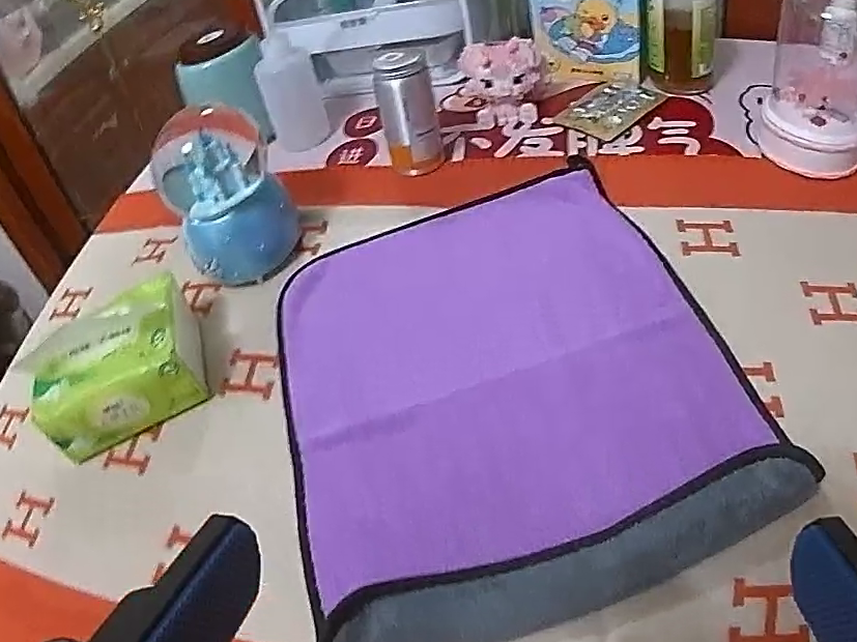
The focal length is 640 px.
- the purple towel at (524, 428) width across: 291 mm
